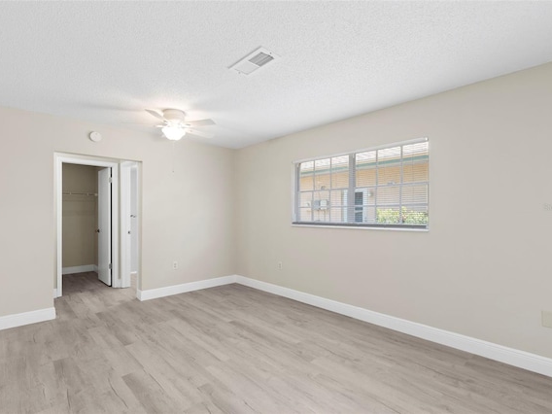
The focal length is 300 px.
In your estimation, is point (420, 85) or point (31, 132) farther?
point (31, 132)

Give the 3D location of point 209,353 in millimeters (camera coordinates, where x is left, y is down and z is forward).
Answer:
(642, 1407, 2837)

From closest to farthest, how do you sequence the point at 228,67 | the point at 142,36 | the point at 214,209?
the point at 142,36 < the point at 228,67 < the point at 214,209

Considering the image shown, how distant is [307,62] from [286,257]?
10.1ft

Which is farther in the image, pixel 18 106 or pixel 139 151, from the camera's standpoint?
pixel 139 151

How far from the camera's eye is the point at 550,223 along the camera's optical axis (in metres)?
2.53

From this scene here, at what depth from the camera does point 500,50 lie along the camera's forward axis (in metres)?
2.31

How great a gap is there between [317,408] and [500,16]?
2.83 metres

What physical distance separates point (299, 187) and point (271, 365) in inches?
108

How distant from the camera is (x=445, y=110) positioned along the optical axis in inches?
122

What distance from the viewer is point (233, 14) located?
1.83 metres

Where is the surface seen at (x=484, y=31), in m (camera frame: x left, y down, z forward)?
(-1.41, -1.19, 2.06)

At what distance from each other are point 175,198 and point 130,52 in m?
2.93

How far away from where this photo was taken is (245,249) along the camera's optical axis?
5.55 metres

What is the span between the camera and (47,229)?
12.0ft

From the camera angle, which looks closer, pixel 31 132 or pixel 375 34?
pixel 375 34

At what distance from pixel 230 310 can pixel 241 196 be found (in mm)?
2250

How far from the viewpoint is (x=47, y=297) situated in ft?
11.9

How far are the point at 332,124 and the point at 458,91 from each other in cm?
153

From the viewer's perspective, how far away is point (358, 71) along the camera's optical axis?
8.61ft

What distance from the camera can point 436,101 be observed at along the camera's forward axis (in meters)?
3.16

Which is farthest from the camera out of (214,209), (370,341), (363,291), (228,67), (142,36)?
(214,209)

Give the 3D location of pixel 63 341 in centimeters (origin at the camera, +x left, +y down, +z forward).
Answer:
(221, 140, 303)
